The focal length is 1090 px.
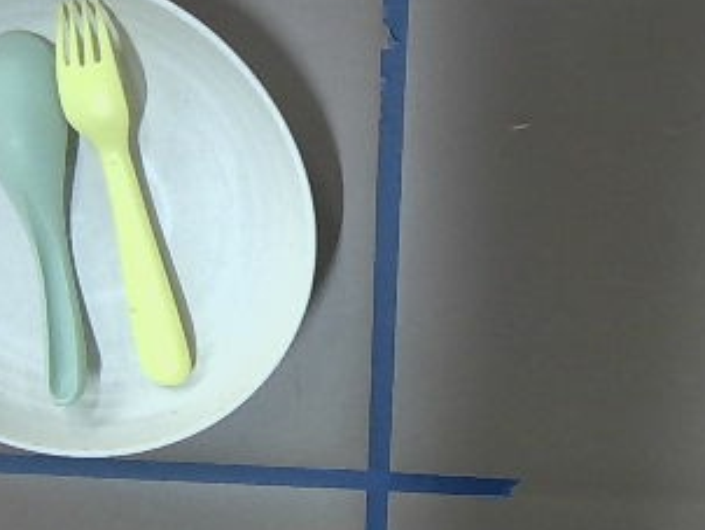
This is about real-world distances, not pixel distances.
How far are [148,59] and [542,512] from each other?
257 millimetres

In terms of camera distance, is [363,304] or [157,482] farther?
[157,482]

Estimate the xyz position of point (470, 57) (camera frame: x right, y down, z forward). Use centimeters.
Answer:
(4.6, -8.0, 42.4)

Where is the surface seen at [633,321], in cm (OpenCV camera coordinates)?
(11.8, 2.4, 45.1)

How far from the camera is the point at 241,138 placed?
0.436 meters

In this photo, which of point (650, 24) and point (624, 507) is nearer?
point (650, 24)

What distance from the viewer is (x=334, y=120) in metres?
0.438

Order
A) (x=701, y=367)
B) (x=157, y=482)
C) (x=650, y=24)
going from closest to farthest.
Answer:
(x=650, y=24)
(x=701, y=367)
(x=157, y=482)

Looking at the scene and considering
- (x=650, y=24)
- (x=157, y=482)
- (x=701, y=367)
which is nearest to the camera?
(x=650, y=24)

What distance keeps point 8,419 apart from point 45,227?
0.277 ft

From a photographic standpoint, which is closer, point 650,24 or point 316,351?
point 650,24

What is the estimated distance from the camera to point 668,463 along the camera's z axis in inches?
18.54

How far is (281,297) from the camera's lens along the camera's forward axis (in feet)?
1.455

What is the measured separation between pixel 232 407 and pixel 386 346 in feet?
0.229

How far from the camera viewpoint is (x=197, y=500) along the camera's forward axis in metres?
0.500

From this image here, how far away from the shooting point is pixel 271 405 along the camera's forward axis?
48.1 centimetres

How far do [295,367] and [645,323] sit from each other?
0.151m

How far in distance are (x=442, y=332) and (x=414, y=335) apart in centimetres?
1.2

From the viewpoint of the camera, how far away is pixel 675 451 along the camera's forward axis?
1.538ft

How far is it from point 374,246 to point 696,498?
0.185 metres

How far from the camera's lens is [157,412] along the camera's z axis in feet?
1.529

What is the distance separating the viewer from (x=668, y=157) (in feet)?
1.406

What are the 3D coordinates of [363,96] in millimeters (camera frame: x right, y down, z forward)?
(5, -66, 434)
